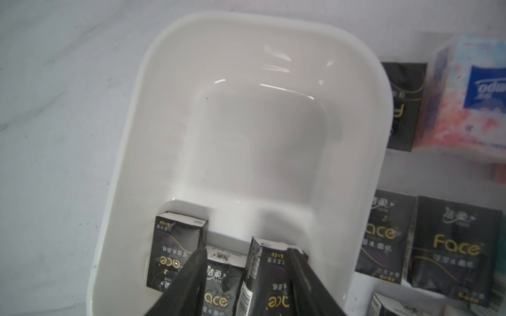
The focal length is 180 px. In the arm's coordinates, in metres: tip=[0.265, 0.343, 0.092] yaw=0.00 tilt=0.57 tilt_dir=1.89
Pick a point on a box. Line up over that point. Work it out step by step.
Box: at (180, 231)
Spot straight below the gripper: (264, 221)
Gap right in the picture ≈ -0.073 m
Gap up in the picture ≈ -0.006 m
Picture right, in the arm's axes = (cos(yaw), sin(yaw)) = (cos(0.00), sin(0.00)) = (1.000, 0.000)
Picture up, in the arm's axes = (-sin(yaw), cos(yaw)) = (0.000, 1.000)
Move = gap right × picture right + gap up × picture up = -0.073 × (1.000, 0.000) + (-0.006) × (0.000, 1.000) = (-0.073, -0.006) m
New position = tip + move = (0.265, 0.343) + (-0.073, -0.006) = (0.192, 0.337) m
Length of the move = √((-0.073)² + (-0.006)²) = 0.073 m
Already lined up (within 0.02 m)? 0.073 ≥ 0.02, so no
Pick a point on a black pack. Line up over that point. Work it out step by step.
Black pack: at (452, 262)
Spot straight below the gripper: (264, 221)
Gap right in the picture ≈ 0.133 m
Gap up in the picture ≈ -0.014 m
Picture right, in the arm's axes = (cos(yaw), sin(yaw)) = (cos(0.00), sin(0.00)) = (1.000, 0.000)
Picture up, in the arm's axes = (-sin(yaw), cos(yaw)) = (0.000, 1.000)
Move = gap right × picture right + gap up × picture up = 0.133 × (1.000, 0.000) + (-0.014) × (0.000, 1.000) = (0.133, -0.014) m
New position = tip + move = (0.265, 0.343) + (0.133, -0.014) = (0.398, 0.329) m
Length of the move = √(0.133² + (-0.014)²) = 0.134 m
Already lined up (within 0.02 m)? 0.134 ≥ 0.02, so no
